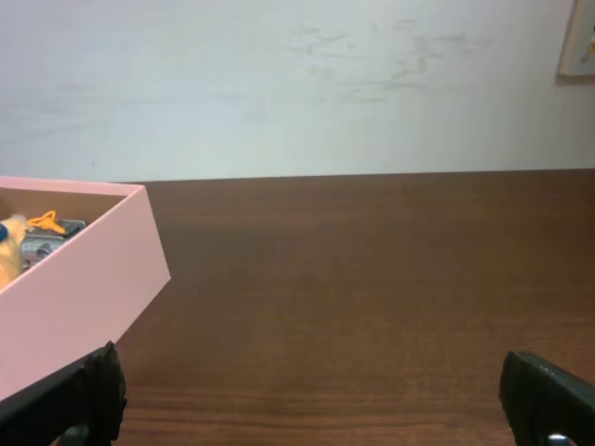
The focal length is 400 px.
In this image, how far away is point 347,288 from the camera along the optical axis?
0.381 m

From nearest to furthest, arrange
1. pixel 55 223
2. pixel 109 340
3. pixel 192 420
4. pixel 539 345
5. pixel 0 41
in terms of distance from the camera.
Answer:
pixel 192 420, pixel 539 345, pixel 109 340, pixel 55 223, pixel 0 41

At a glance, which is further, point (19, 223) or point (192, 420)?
point (19, 223)

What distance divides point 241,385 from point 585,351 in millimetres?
263

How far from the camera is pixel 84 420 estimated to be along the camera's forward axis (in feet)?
0.267

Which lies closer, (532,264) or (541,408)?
(541,408)

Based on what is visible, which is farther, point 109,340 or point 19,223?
point 19,223

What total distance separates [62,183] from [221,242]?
16.7cm

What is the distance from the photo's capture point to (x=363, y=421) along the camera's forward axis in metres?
0.260

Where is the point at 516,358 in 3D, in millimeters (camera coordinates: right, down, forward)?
(50, 31, 89)

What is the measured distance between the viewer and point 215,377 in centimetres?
30.1

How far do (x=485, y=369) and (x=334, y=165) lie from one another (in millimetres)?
385

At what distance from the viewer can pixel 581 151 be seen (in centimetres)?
57.3

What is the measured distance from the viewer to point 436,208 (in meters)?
0.508

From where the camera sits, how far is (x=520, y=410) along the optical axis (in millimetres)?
86

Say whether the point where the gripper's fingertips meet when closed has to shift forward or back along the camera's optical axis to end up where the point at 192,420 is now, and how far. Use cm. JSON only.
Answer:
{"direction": "forward", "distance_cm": 17.6}

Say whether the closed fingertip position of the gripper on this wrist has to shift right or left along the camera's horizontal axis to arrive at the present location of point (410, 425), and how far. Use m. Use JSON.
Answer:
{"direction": "right", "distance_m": 0.069}

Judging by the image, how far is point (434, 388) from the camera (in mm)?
279

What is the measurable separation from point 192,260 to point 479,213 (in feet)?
1.141

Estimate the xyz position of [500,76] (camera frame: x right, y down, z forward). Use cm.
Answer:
(27.5, -19.9, 52.9)

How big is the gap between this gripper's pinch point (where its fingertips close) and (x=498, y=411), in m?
0.228

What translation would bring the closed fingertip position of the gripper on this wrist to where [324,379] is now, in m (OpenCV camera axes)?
(0.015, 0.079, 0.197)

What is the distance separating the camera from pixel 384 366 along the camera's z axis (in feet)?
0.981

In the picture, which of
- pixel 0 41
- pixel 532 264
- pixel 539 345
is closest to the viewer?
pixel 539 345

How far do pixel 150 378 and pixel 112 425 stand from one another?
0.234 m

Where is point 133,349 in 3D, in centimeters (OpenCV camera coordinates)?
(-13.2, 10.3, 33.0)

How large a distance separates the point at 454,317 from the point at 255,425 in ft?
0.604
